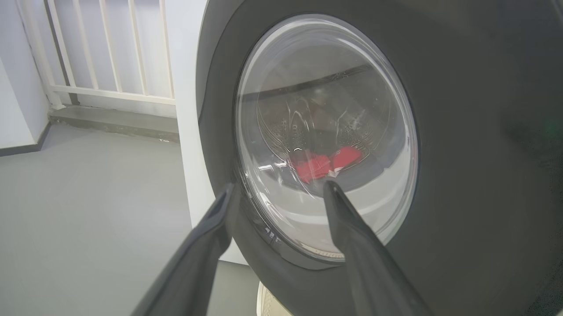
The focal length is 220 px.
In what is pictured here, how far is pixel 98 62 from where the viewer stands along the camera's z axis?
1033 mm

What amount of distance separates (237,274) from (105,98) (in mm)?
1247

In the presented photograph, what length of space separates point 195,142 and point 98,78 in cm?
106.4

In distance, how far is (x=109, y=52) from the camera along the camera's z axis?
0.99 meters

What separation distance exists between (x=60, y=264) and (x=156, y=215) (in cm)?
28.8

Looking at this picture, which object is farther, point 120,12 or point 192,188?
point 120,12

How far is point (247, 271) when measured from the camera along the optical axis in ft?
2.01

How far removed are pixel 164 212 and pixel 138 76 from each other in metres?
0.72

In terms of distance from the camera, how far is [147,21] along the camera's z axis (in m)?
0.91

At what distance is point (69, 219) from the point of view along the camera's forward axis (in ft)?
2.39

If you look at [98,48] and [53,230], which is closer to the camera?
[53,230]

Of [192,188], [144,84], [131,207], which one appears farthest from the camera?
[144,84]

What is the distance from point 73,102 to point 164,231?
3.686ft

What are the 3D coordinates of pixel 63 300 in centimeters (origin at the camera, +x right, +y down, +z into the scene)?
(-55.9, 37.4, 49.7)

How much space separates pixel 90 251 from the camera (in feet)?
2.06

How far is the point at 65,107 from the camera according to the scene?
47.32 inches

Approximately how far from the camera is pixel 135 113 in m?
1.24

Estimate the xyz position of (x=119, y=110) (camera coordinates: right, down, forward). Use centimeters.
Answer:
(-97.0, -25.6, 124.0)

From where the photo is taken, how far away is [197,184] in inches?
20.51

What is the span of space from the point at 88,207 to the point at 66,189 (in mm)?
197

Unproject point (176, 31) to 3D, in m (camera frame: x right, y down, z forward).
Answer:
(-0.187, -0.214, 0.365)

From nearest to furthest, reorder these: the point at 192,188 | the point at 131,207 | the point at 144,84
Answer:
the point at 192,188 < the point at 131,207 < the point at 144,84

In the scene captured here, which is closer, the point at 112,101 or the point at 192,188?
the point at 192,188
